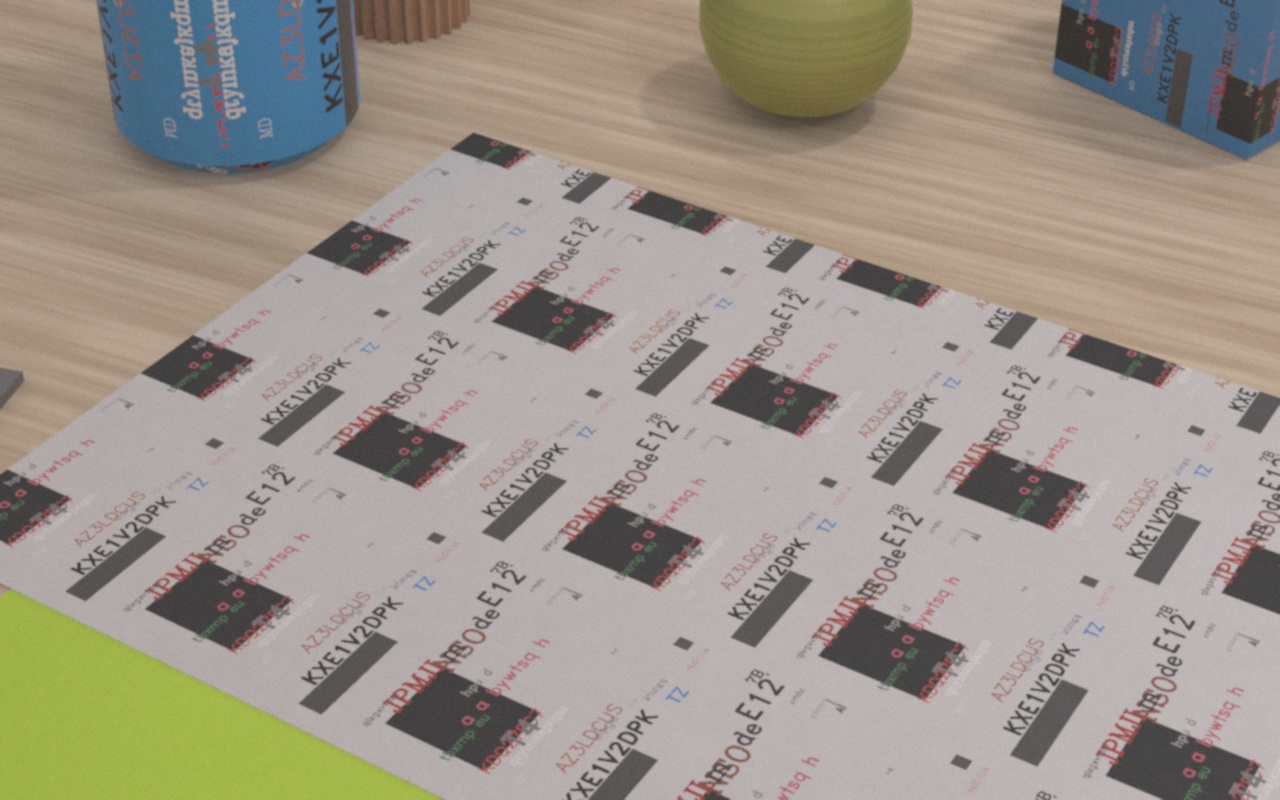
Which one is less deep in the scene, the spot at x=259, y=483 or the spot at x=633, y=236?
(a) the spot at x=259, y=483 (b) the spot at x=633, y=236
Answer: a
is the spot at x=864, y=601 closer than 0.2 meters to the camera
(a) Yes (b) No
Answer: b
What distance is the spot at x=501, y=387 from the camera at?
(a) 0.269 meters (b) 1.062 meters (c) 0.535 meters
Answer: c
